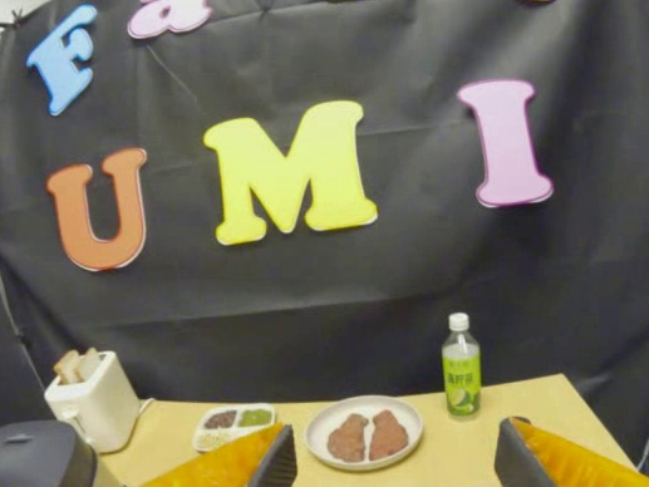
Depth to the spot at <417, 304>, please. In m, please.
0.851m
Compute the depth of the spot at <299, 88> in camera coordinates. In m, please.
0.881m
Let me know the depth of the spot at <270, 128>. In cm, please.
89.6cm
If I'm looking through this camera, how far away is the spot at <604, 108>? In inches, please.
28.8in
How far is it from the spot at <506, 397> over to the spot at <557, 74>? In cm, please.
81.3cm
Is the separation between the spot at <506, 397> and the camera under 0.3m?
No
